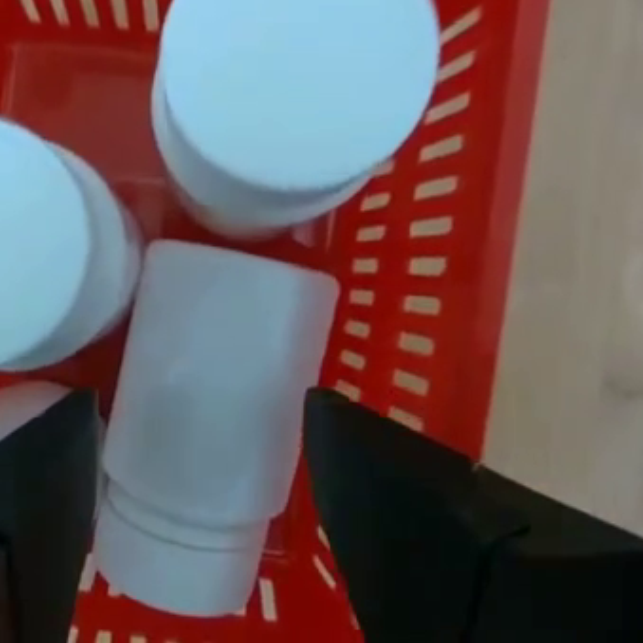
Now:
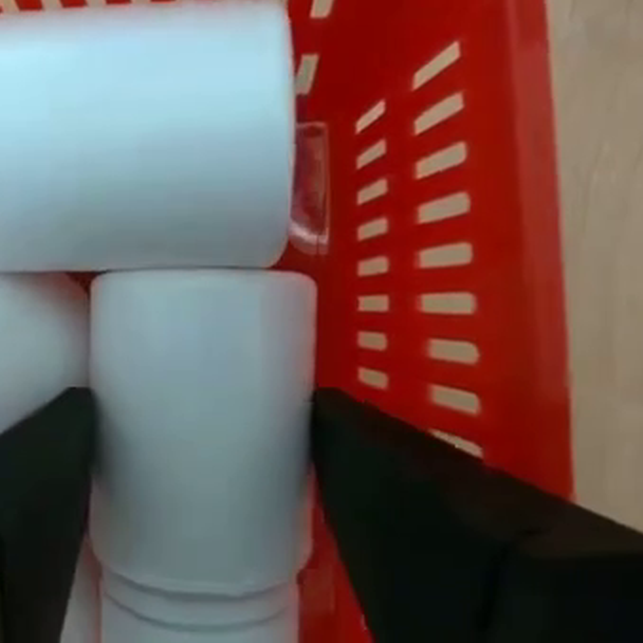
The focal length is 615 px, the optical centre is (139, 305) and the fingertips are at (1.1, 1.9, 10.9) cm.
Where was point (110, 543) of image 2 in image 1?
[118, 458]
